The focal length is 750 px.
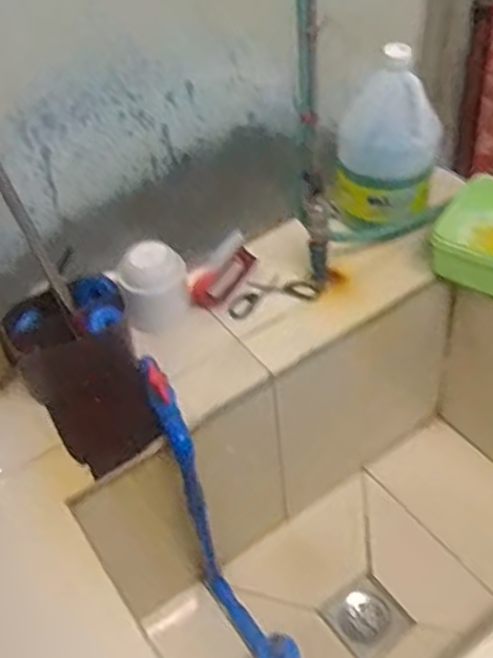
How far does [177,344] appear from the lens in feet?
3.399

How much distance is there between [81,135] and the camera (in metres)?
0.916

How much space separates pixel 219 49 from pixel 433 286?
0.469m

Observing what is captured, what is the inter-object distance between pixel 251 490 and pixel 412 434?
13.94 inches

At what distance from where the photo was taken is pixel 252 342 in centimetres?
106.3

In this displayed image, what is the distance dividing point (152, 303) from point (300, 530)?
1.629ft

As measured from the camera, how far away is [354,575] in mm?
1228

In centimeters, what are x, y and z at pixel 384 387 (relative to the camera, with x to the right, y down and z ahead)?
(22.1, 9.0, 123.2)

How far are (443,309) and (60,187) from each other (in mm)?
614

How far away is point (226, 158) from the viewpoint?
1.057 metres

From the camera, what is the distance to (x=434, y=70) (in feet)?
3.950

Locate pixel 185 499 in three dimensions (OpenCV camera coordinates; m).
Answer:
(-0.086, 0.231, 1.044)

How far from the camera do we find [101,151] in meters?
0.949

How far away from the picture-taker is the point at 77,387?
38.69 inches

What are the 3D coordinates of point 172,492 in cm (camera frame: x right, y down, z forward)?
(-10.2, 21.7, 102.7)

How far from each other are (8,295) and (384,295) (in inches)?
20.93

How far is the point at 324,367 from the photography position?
1.071m

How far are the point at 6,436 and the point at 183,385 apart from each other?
23.8 cm
